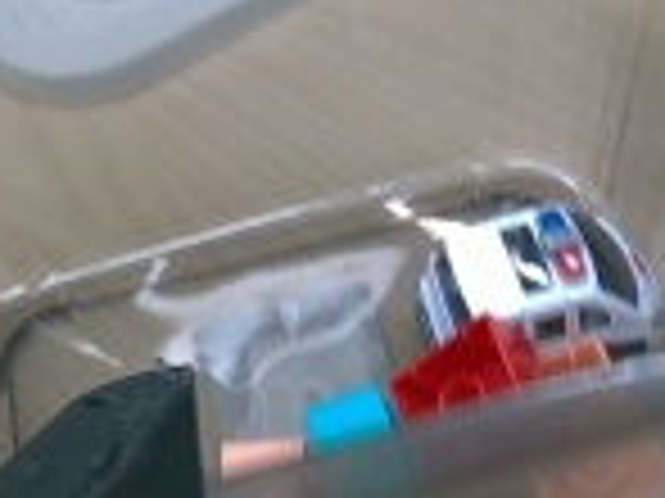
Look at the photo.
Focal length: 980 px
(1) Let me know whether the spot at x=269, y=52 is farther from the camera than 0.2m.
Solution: Yes.
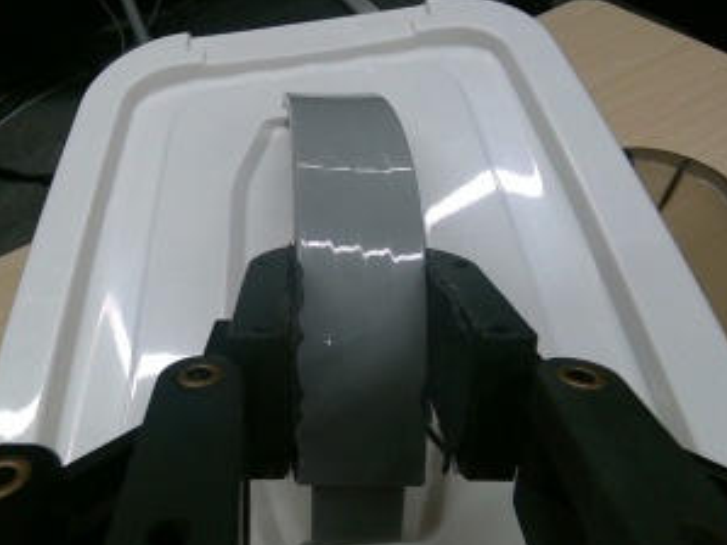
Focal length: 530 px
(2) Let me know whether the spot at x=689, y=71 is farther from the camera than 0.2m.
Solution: Yes.
